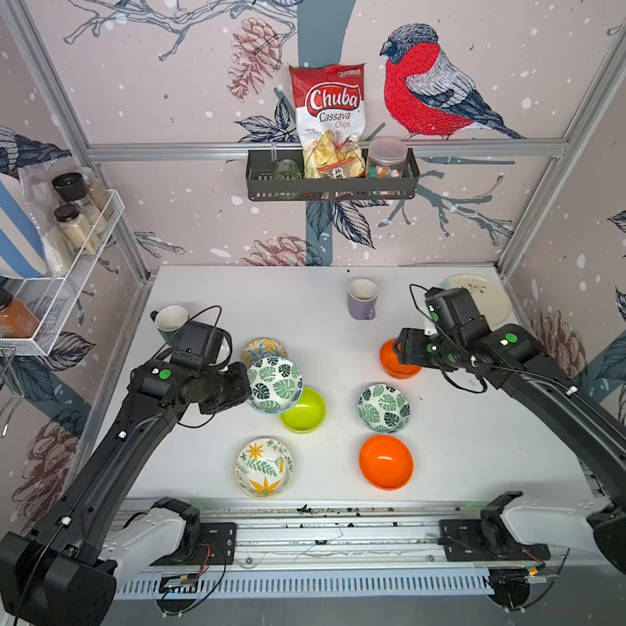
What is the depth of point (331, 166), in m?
0.85
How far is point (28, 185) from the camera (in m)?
0.68
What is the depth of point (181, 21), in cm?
77.2
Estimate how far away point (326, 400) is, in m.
0.95
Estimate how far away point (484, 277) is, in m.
1.20
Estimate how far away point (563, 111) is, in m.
0.90
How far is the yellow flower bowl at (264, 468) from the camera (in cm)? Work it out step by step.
Edges: (238, 455), (289, 481)
Actual size ≈ 12.1 cm
Size in pixels = √((289 − 238)² + (481 − 455)²) = 57 px
Focal length ≈ 380 px
Depth = focal length × actual size ÷ size in pixels = 380 × 12.1 ÷ 57 = 80.7 cm
